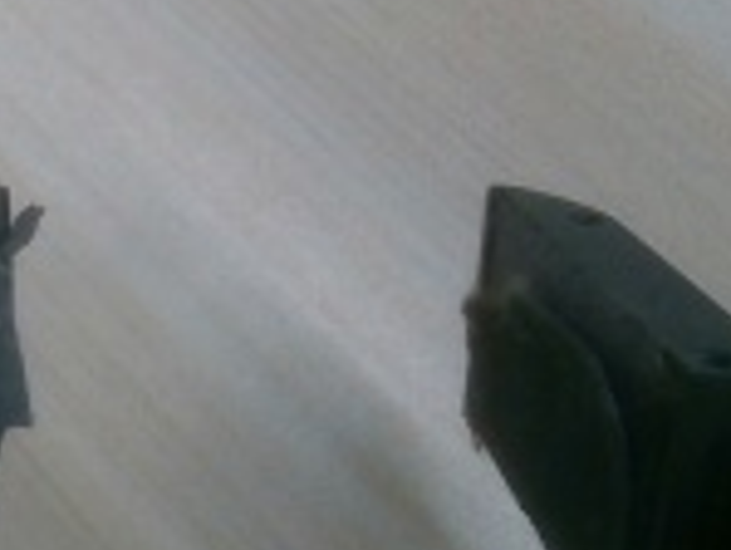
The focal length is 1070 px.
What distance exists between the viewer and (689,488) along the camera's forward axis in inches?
3.02

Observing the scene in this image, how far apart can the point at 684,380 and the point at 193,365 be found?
75 mm

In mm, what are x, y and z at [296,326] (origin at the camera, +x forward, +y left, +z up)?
(141, 9, -7)

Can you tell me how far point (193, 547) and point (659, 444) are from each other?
0.228ft

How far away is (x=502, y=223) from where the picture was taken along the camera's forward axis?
9.9cm

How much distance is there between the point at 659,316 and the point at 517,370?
0.02m

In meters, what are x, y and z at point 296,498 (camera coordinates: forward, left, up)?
(0.133, 0.009, -0.027)

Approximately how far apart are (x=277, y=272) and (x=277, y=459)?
24 mm

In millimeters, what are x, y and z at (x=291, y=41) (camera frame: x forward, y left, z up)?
(155, 11, 34)

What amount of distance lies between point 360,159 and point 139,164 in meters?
0.03

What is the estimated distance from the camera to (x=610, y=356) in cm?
8.2

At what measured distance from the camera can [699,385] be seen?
2.94 inches

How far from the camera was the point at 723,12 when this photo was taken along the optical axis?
0.543ft

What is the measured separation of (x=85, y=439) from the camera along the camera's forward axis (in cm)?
13.2

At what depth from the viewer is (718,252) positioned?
0.499 ft

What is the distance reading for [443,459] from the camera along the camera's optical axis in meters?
0.14

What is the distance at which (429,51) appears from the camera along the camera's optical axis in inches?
6.19
